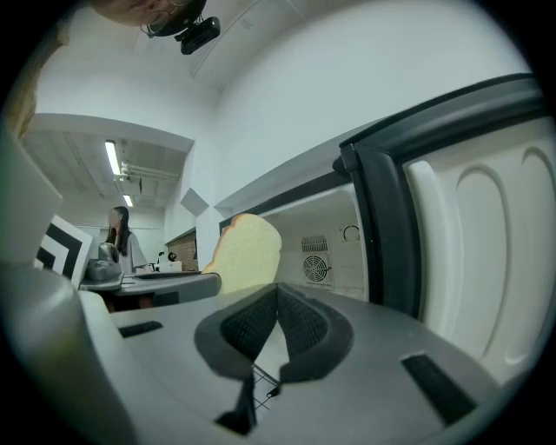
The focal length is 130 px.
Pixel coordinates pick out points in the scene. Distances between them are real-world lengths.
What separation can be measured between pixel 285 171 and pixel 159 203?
17.205ft

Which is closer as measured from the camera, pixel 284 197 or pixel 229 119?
pixel 284 197

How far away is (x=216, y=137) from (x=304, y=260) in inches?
48.14

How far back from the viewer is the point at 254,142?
2.087 feet

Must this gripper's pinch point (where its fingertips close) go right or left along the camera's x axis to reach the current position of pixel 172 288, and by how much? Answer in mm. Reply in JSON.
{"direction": "left", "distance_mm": 78}

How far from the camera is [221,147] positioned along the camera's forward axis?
2.945ft

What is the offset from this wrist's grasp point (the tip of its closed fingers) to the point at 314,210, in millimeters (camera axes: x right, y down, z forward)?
(65, -69, 99)

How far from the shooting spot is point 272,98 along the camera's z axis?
571mm

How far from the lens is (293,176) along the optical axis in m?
0.63

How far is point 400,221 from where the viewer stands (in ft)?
0.21

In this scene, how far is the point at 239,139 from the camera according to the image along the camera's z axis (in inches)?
29.19

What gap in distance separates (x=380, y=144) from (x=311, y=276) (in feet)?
1.27

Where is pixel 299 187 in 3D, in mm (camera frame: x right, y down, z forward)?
(30, -50, 189)

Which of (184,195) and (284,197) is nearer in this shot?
(284,197)

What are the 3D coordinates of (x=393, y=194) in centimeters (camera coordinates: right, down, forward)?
(7.3, -1.7, 6.7)

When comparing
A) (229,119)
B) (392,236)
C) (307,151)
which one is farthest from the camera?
(229,119)

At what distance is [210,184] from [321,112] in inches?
34.63

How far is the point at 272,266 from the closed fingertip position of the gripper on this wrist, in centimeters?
8.6

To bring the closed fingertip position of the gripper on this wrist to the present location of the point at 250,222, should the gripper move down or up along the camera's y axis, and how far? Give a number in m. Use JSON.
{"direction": "up", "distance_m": 0.051}

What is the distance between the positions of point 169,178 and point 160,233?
8.865 feet

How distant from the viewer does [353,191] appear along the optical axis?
5.35 inches

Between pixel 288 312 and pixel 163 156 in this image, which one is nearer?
pixel 288 312

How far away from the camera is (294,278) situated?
0.43 metres

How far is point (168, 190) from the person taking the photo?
307.5 centimetres

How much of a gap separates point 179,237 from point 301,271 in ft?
8.84

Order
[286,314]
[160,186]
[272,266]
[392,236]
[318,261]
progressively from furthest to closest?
[160,186]
[318,261]
[272,266]
[286,314]
[392,236]

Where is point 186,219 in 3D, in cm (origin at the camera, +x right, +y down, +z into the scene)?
(-130.4, -2.1, 163.3)
